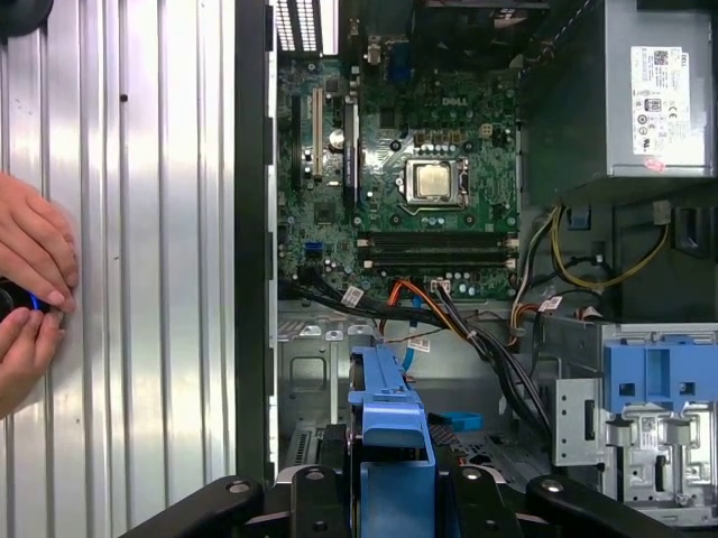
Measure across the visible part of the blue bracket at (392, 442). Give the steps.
Real size ≈ 2.0 cm
Edge pixels: (363, 445), (430, 439)
Size in pixels = √((430 − 363)² + (445 − 439)²) = 67 px
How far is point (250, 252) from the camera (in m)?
0.288
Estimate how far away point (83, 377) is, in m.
0.455
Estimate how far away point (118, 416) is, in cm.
45.6
